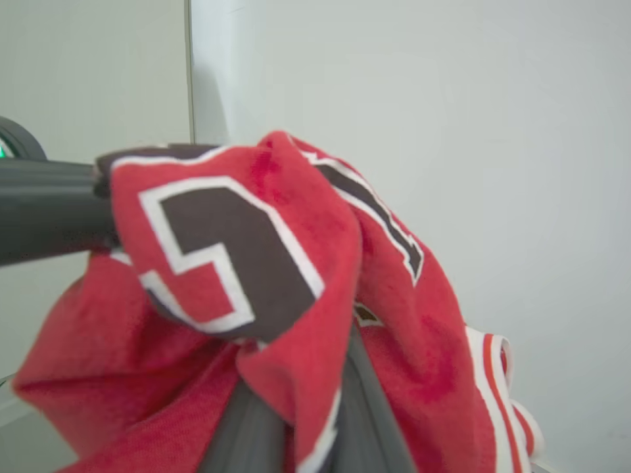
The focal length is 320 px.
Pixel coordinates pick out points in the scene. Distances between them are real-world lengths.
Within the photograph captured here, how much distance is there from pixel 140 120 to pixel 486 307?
2.483 feet

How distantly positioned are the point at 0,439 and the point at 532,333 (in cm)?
101.5

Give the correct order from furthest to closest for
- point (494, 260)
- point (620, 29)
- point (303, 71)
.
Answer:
point (303, 71), point (494, 260), point (620, 29)

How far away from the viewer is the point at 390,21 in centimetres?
60.3

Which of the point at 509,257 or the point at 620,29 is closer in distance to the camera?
the point at 620,29

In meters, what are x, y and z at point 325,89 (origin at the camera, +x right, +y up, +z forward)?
(0.021, 0.322, 0.733)

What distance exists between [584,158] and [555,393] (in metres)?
0.40

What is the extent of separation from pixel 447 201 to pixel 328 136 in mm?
311

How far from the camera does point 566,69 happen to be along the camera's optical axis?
0.45 meters

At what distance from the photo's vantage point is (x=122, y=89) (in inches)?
24.15

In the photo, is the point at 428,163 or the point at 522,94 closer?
the point at 522,94

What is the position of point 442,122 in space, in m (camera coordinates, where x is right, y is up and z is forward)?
(0.221, 0.199, 0.579)

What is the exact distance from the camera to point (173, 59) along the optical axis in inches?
25.67

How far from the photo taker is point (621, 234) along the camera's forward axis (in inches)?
17.33

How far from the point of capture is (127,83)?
0.62 m

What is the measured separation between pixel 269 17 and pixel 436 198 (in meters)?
0.58

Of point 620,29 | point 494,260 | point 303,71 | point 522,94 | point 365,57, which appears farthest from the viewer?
point 303,71

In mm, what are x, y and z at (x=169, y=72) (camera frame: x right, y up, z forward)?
(-287, 322, 651)

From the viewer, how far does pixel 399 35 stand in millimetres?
596

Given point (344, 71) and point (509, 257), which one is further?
point (344, 71)

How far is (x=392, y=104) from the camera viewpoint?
635 millimetres

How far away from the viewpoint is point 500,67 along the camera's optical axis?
1.649 feet

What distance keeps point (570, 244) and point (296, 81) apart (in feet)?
2.12
